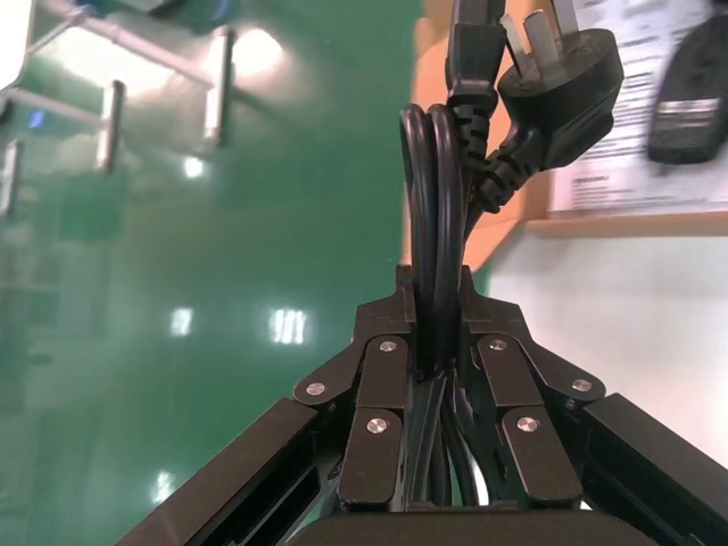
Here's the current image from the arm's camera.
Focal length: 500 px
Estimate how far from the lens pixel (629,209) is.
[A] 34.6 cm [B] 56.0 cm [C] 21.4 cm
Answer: A
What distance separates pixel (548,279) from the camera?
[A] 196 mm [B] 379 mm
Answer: B
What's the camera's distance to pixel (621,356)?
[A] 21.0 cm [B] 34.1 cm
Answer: B
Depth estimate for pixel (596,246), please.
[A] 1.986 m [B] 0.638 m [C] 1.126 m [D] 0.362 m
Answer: D
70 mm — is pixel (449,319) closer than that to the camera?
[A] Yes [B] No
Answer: B
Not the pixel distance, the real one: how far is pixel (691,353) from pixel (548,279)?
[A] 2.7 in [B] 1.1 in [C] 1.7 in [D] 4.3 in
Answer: D
